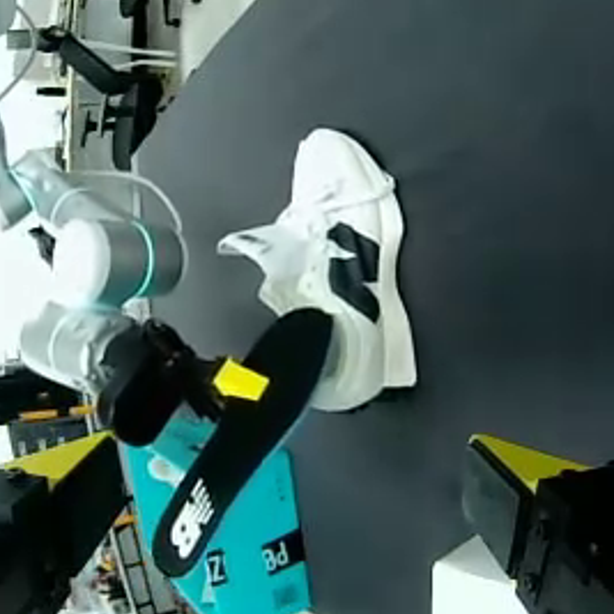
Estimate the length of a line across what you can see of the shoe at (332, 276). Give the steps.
Actual size ~ 14.3 cm
Edge pixels: (275, 312), (400, 235)
Apparent size = sqrt((400 - 275)**2 + (312 - 235)**2) = 147 px
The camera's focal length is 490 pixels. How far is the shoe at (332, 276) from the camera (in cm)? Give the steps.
Distance = focal length * actual size / apparent size = 490 * 14.3 / 147 = 47.7 cm
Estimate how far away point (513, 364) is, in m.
0.369
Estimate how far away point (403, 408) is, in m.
0.479
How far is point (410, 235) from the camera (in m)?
0.464
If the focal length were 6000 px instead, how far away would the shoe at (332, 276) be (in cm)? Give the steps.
Distance = focal length * actual size / apparent size = 6000 * 14.3 / 147 = 583.7 cm
